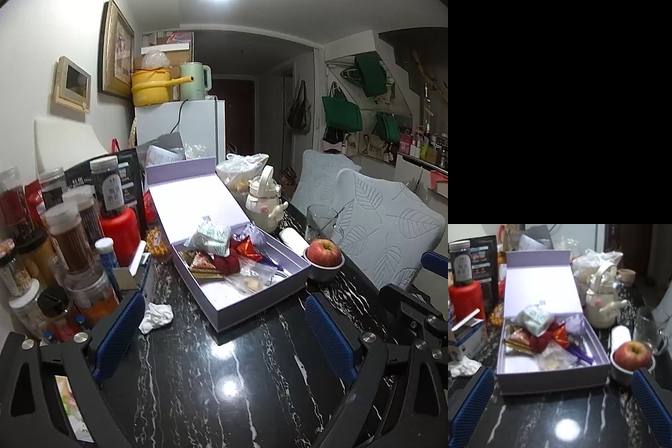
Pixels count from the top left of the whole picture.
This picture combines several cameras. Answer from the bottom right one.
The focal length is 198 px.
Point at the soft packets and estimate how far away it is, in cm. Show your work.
Location: (534, 320)
Edge pixels: (525, 328), (543, 306)
Apparent size = √((543 - 525)² + (328 - 306)²) = 28 px
True size ≈ 7.3 cm
Depth = focal length · true size / apparent size = 198 · 7.3 / 28 = 51.6 cm
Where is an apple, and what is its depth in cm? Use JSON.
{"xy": [632, 355], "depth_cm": 36.2}
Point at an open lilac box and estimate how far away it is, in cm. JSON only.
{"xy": [549, 377], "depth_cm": 36.0}
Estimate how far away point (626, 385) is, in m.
0.39
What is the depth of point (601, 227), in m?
1.12
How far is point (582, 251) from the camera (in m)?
1.21
